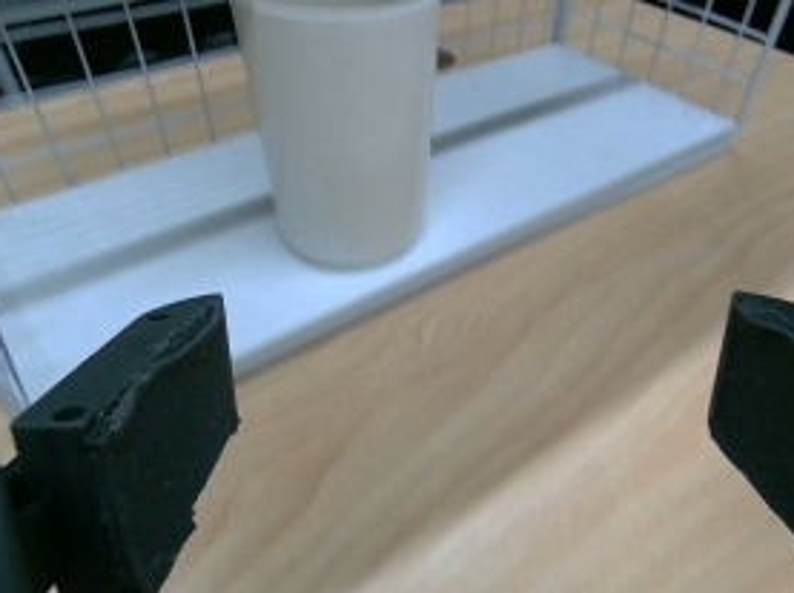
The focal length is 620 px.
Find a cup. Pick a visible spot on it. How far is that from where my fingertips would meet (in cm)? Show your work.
Where the fingertips would meet: pixel (460, 317), depth: about 10.8 cm
Cup: pixel (345, 130), depth: about 22.3 cm
Ahead = object depth - fingertip depth = 22.3 - 10.8 = 11.5 cm
Right of the fingertips: about -3.6 cm
Down from the fingertips: about -7.2 cm
Distance = sqrt(ahead^2 + right^2 + down^2) = sqrt(11.5^2 + (-3.6)^2 + (-7.2)^2) = 14.0 cm
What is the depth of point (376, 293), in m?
0.267
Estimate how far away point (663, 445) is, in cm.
22.8
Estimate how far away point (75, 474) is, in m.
0.066
